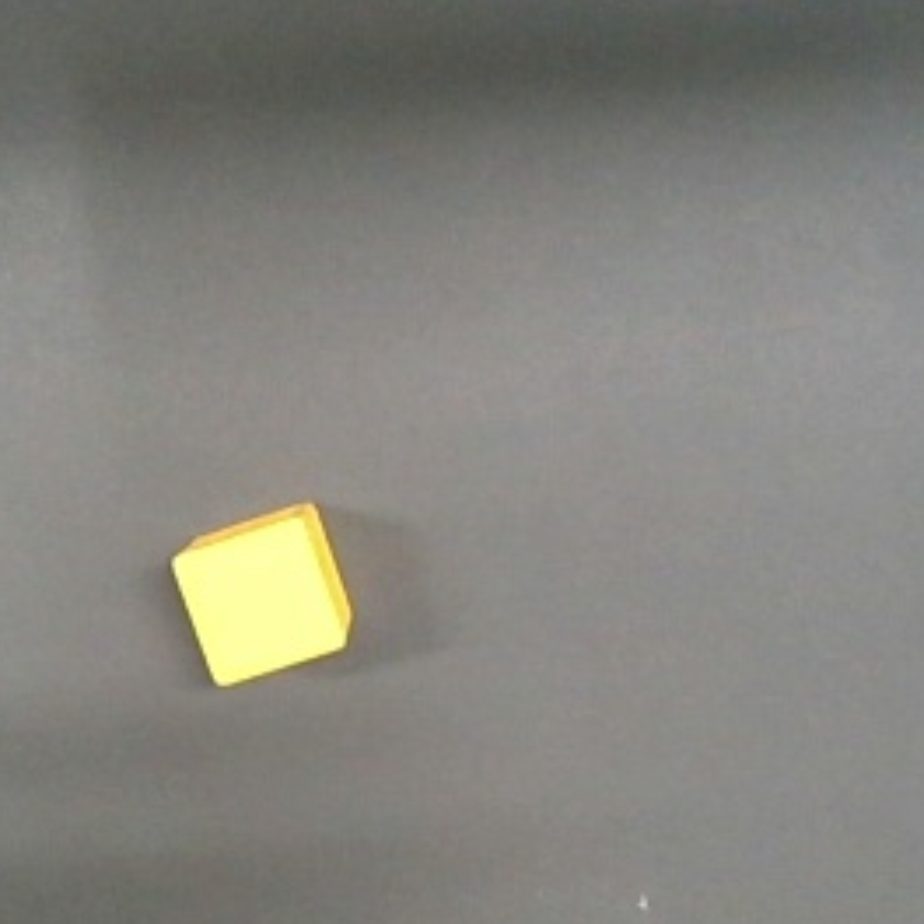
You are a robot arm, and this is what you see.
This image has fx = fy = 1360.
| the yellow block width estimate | 2.1 inches |
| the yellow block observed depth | 19.2 inches |
